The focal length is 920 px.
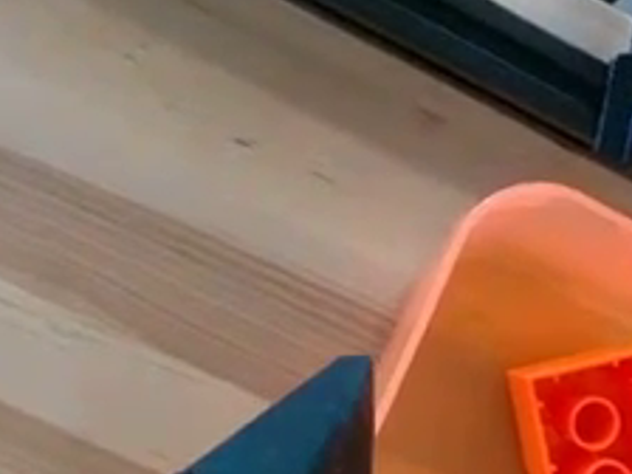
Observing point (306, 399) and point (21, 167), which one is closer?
point (306, 399)

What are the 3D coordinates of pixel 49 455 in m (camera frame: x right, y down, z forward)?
(-0.065, 0.054, 0.239)

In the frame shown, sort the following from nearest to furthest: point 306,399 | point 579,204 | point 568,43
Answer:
point 306,399, point 579,204, point 568,43

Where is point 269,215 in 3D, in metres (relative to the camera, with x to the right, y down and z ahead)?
(-0.011, -0.006, 0.246)

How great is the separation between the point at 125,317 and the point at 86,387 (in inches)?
0.78

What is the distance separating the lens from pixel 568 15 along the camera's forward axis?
0.242 m

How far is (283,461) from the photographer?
3.06 inches

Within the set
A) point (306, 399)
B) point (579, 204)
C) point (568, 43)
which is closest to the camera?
point (306, 399)

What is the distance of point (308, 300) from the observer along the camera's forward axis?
245 mm

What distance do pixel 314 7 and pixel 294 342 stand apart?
9.0 centimetres

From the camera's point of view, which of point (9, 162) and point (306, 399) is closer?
point (306, 399)

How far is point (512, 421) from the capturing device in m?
0.245

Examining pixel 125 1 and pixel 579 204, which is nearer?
pixel 579 204

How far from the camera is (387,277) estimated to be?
24.7cm

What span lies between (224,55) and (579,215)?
109mm

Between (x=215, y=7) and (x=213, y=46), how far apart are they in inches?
0.42

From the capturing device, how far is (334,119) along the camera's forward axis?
0.249 m

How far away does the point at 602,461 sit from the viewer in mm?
223

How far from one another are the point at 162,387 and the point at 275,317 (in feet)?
0.109

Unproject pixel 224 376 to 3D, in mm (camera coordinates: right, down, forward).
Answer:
(-22, 36, 243)

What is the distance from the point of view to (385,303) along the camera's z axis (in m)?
0.247

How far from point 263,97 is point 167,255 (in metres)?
0.048

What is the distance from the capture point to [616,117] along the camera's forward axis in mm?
231
